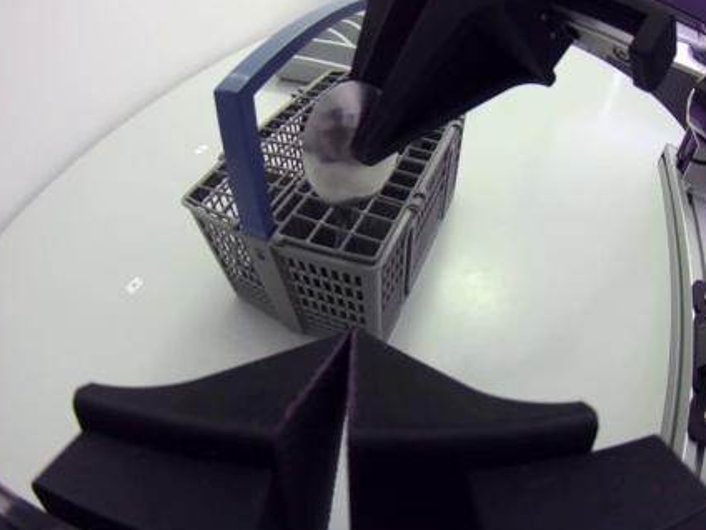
Input: Camera-to-blue handle at <247, 97> range? A rough figure will do. Don't use digits.
Output: One hundred fifty-three millimetres
Input: Distance of the spot at <517, 244> from the lens? A rough figure will do. Don't use digits.
Output: Three hundred forty-six millimetres
Input: Between the spot at <616, 404> and the spot at <457, 210>, which is at greater depth?
Output: The spot at <457, 210>
Input: Determine whether the spot at <465, 357> is positioned at a distance of less than 150 millimetres from the camera. (yes/no)
Output: No
Input: Estimate how far from the lens the spot at <228, 244> is. A rough figure will do. Don't use digits.
Output: Two hundred fifty-five millimetres
Input: Tell me the distance from the camera to the spot at <258, 339>. A rough figure will do. Don't use digits.
Output: Three hundred five millimetres
Input: What's the camera's distance to the spot at <245, 102>? A rough figure will do. Don't use digits.
Output: One hundred fifty-three millimetres
